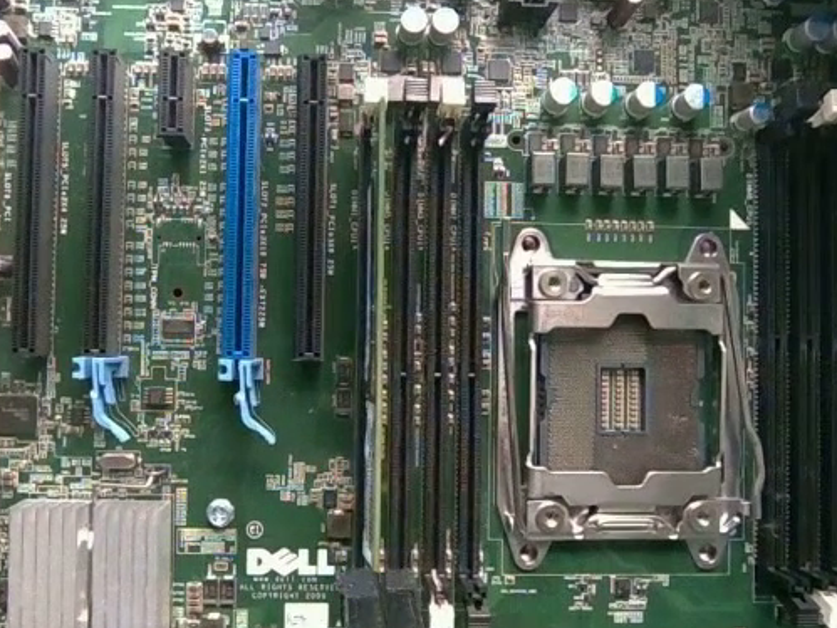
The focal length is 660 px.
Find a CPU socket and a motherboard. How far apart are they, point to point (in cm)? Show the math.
CPU socket: at (621, 373), depth ≈ 20.1 cm
Motherboard: at (431, 259), depth ≈ 20.0 cm
Difference across the image ≈ 6.8 cm
Depth difference = 20.1 - 20.0 = 0.1 cm
Straight-line distance = √(difference across the image² + depth difference²) = √(6.8² + 0.1²) = 6.8 cm
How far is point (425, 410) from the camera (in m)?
0.199
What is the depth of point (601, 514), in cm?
19.7
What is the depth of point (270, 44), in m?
0.202
